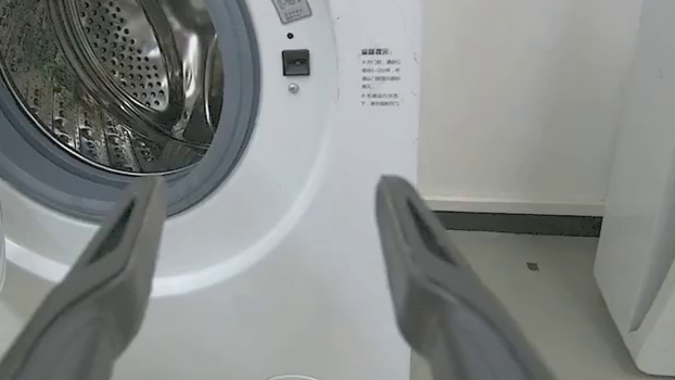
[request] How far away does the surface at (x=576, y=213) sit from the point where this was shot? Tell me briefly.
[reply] From the viewpoint of this photo, the surface at (x=576, y=213) is 99.8 cm away.
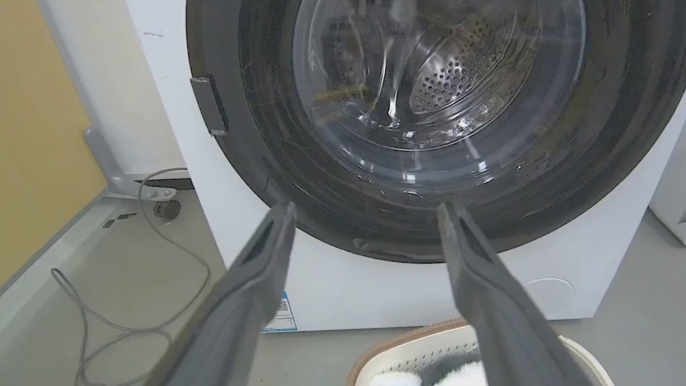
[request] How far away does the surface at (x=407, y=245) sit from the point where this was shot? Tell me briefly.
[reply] From the viewpoint of this photo, the surface at (x=407, y=245) is 47.9 cm away.
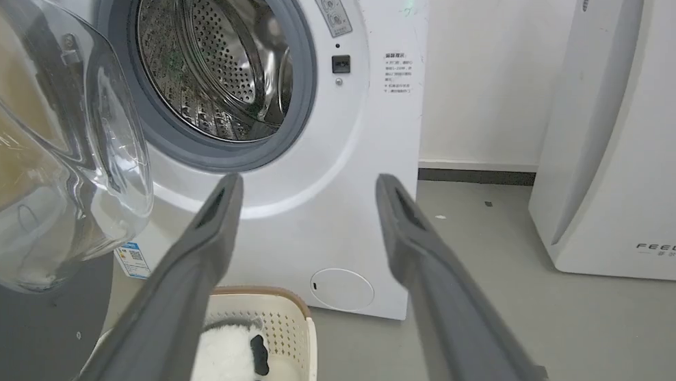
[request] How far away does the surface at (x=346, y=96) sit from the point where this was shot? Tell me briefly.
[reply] From the viewpoint of this photo, the surface at (x=346, y=96) is 42.4 cm away.
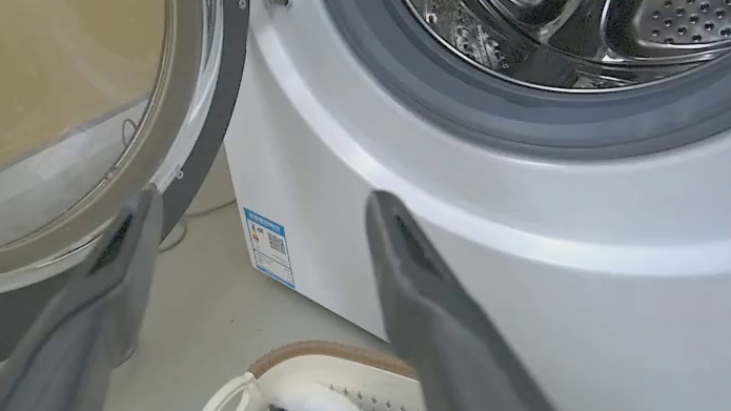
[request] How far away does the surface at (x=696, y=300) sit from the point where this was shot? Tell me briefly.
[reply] From the viewpoint of this photo, the surface at (x=696, y=300) is 37.5 cm away.
